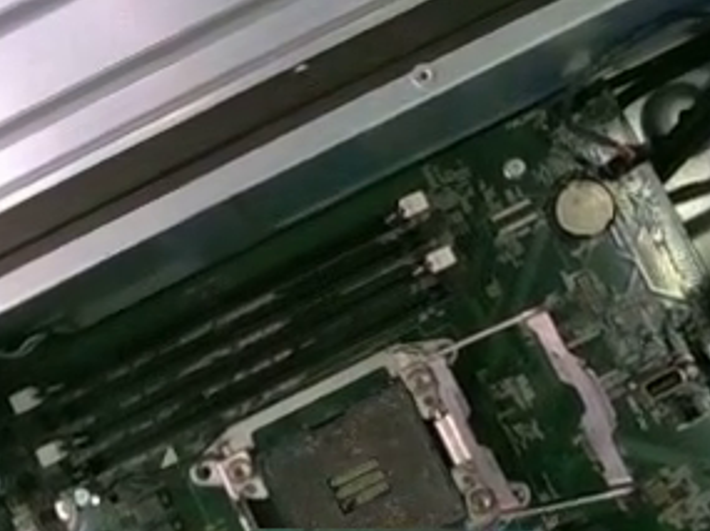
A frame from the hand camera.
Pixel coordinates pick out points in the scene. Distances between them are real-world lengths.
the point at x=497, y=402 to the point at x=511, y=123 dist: 4 in
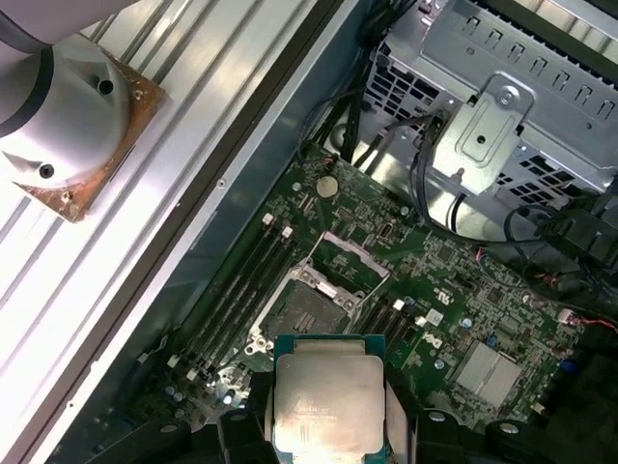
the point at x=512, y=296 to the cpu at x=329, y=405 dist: 10 in
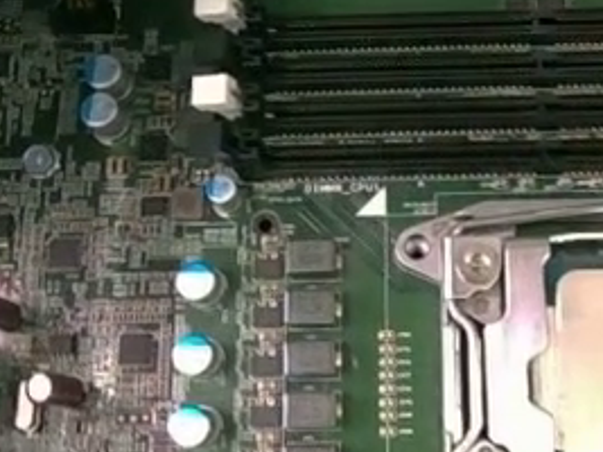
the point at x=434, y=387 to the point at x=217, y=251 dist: 2 in
